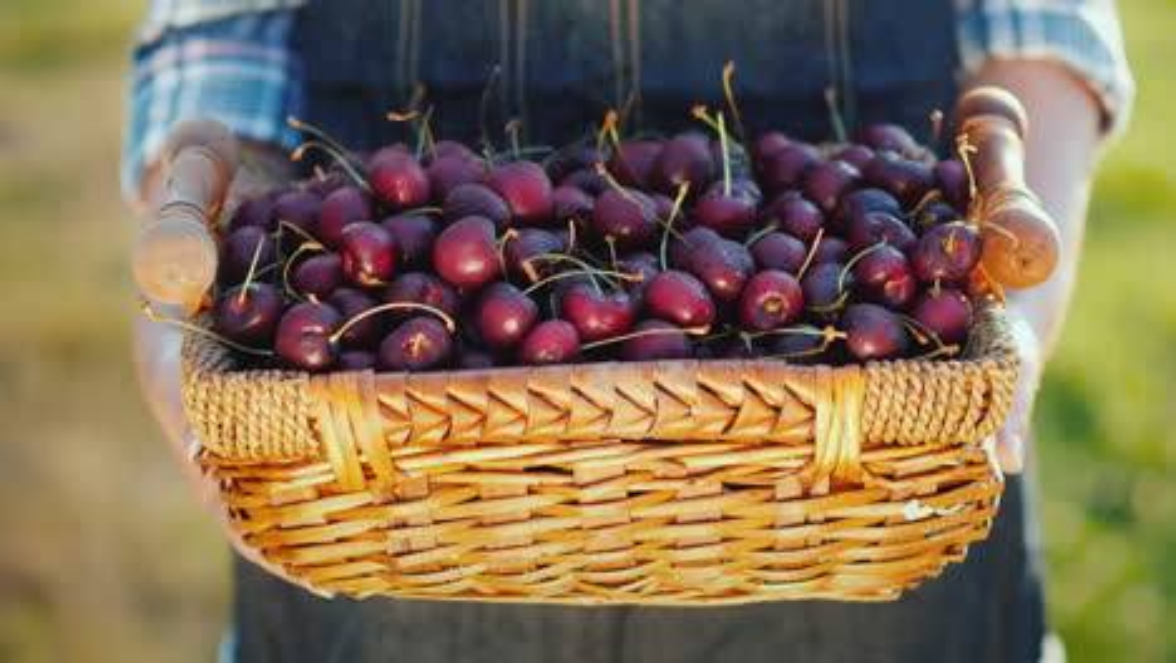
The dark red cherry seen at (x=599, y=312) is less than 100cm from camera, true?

Yep

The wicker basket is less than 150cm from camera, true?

Yep

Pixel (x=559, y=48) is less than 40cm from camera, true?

Nope

